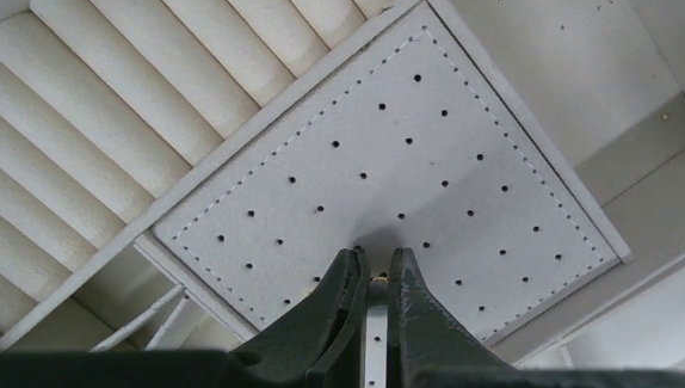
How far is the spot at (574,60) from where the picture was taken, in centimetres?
It's 15.6 cm away.
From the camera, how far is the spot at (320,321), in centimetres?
It's about 9.1 cm away.
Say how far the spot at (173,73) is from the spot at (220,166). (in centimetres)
I'd say 2.8 cm.
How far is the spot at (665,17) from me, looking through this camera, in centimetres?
It's roughly 13.4 cm from the lens.
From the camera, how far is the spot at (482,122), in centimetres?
I'd estimate 13.5 cm.
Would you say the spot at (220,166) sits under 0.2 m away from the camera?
yes
